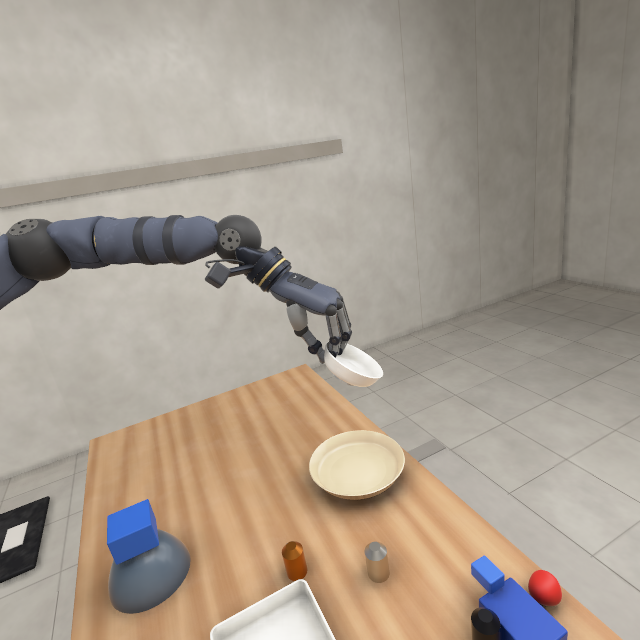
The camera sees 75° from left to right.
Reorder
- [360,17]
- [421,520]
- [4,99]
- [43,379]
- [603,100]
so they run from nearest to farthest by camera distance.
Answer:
[421,520] < [4,99] < [43,379] < [360,17] < [603,100]

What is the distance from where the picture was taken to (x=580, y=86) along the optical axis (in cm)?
319.6

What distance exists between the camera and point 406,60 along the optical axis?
2.615 m

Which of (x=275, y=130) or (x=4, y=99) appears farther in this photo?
(x=275, y=130)

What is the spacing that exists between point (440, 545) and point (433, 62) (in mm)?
2959

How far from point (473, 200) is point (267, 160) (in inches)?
64.08

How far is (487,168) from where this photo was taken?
10.207ft

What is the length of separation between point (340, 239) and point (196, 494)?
2.206 m

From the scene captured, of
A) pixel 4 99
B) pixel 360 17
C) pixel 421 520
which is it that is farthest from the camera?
pixel 360 17

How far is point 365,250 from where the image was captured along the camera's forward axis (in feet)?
9.322

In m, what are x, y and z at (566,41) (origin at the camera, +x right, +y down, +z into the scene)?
(1.841, -2.080, 3.123)

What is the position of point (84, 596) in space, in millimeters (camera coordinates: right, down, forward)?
(-322, 378, 571)

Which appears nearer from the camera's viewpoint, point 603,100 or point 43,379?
point 43,379

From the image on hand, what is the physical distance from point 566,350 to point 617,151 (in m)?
1.659

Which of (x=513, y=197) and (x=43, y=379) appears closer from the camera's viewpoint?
(x=43, y=379)

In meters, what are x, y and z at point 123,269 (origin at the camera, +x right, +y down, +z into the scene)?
(-1.048, -0.269, 2.230)

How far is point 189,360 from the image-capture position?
2.512 m

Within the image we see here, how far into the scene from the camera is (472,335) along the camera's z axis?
3003 millimetres

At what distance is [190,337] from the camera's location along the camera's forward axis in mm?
2479

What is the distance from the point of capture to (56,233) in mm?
617

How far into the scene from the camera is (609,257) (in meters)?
3.365

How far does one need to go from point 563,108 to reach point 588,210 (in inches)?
32.51

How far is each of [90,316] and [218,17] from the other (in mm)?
1673
